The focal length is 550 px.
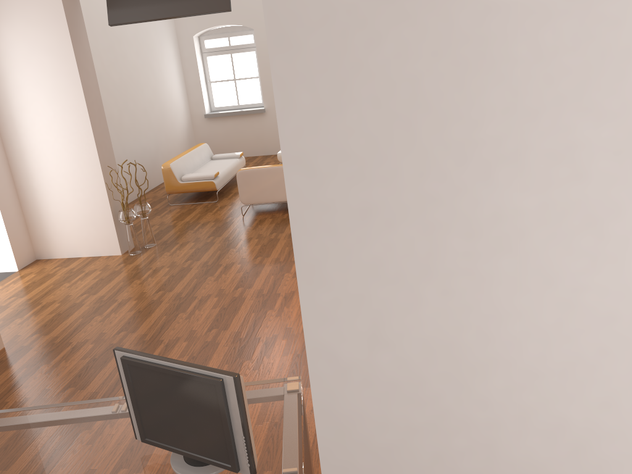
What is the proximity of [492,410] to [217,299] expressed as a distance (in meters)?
4.21

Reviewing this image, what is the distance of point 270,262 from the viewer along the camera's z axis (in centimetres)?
577

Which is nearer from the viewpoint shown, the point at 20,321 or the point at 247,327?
the point at 247,327

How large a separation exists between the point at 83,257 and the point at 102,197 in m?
0.83

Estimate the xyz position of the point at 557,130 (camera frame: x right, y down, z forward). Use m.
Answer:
(0.37, -0.16, 0.83)

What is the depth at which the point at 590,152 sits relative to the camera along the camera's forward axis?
836mm

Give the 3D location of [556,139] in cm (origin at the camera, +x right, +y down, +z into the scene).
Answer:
(37, -15, 84)

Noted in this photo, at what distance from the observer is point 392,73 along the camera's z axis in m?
0.84

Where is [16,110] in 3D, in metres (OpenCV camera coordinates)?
(-3.34, -1.40, 6.09)

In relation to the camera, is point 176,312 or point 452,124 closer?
point 452,124

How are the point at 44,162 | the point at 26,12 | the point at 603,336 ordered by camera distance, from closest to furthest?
the point at 603,336 < the point at 26,12 < the point at 44,162

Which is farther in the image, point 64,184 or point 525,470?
point 64,184

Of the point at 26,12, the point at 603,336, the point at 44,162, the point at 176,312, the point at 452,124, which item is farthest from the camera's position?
the point at 44,162

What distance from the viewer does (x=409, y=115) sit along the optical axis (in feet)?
2.80

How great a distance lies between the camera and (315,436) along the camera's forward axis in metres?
3.10

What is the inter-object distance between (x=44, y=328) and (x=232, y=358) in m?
1.96

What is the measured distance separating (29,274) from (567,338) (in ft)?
21.1

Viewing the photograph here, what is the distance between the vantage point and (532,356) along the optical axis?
96cm

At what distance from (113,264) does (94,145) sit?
1346 millimetres

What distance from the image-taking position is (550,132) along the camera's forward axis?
83cm

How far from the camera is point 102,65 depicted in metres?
8.47

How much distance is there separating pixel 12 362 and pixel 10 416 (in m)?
2.30

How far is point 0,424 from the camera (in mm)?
2246
